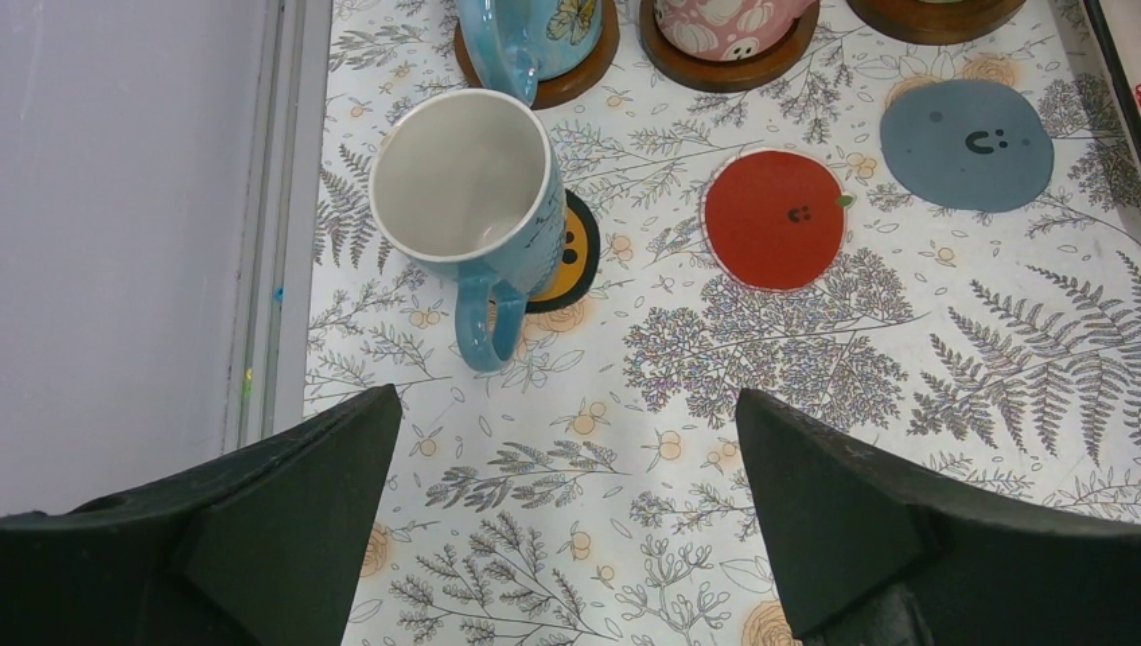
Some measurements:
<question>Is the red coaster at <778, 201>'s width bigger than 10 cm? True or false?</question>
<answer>False</answer>
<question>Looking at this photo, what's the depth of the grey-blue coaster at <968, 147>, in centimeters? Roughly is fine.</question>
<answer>32 cm</answer>
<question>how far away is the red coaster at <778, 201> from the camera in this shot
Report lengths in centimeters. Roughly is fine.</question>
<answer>33 cm</answer>
